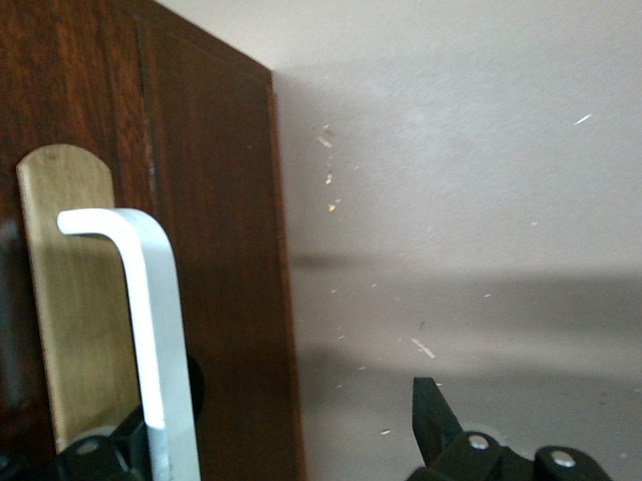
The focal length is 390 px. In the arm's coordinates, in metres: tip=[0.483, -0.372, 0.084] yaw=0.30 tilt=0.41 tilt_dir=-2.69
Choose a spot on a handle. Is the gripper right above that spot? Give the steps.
Handle: at (141, 241)
Going straight down, the gripper lands at: (365, 321)
Error right in the image ≈ -0.019 m
Error up in the image ≈ 0.071 m
Image right, in the arm's axes = (cos(yaw), sin(yaw)) = (cos(0.30), sin(0.30)) = (0.955, 0.296)
Image up, in the arm's axes = (-sin(yaw), cos(yaw)) = (-0.296, 0.955)
Move = error right · image right + error up · image up = -0.019 · (0.955, 0.296) + 0.071 · (-0.296, 0.955) = (-0.039, 0.062) m
Target = tip + move = (0.483, -0.372) + (-0.039, 0.062) = (0.444, -0.310) m
Distance to move = √((-0.039)² + 0.062²) = 0.073 m
Lined up (within 0.02 m)? 0.073 ≥ 0.02, so no
